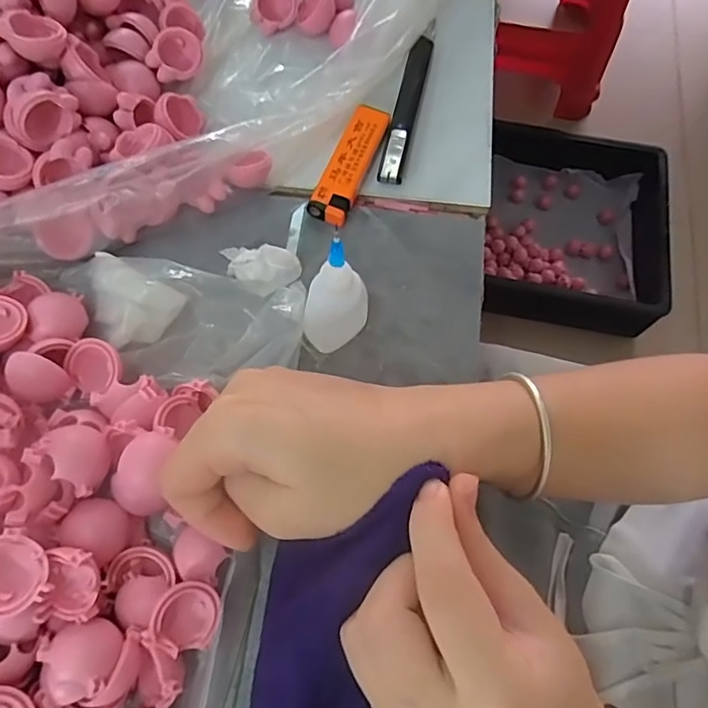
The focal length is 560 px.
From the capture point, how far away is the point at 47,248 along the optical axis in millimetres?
303

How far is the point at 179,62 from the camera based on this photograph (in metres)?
0.35

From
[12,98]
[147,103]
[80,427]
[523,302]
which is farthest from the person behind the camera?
[523,302]

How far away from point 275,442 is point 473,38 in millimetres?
323

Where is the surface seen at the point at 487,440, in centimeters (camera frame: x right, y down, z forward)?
(5.3, 3.4, 22.3)

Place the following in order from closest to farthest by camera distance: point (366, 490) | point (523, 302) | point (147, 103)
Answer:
point (366, 490) < point (147, 103) < point (523, 302)

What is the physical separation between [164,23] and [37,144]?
11.8 cm

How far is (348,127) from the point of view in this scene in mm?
341

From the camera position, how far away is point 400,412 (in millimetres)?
223

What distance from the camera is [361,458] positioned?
20.6cm

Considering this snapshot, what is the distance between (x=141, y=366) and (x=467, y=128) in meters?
0.25

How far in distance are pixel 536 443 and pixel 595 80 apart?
52.36 inches

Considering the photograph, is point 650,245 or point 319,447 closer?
point 319,447

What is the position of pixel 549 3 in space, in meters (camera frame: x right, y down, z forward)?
(0.530, -0.948, 1.519)

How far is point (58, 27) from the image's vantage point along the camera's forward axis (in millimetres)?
307

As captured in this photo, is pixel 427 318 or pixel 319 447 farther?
pixel 427 318

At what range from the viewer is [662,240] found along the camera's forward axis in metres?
1.10

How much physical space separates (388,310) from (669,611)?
0.26m

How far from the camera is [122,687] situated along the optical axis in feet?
0.74

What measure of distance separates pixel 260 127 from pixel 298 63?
0.09 m

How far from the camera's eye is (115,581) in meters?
0.25

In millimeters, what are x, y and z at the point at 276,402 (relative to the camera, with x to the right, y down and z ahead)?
(-29, 18, 209)
